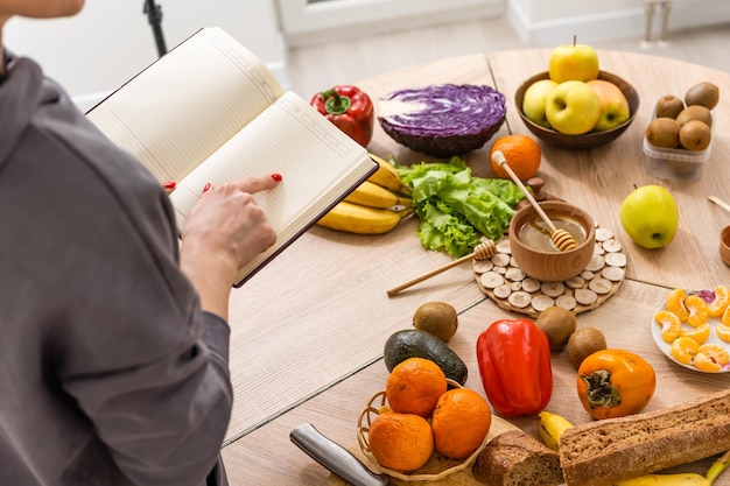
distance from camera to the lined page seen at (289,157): 5 ft
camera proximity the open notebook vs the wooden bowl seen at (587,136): the open notebook
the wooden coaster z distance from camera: 5 ft
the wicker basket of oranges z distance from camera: 4 ft
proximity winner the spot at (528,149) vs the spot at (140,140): the spot at (140,140)
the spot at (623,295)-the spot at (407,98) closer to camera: the spot at (623,295)
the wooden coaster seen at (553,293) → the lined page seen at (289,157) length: 1 ft
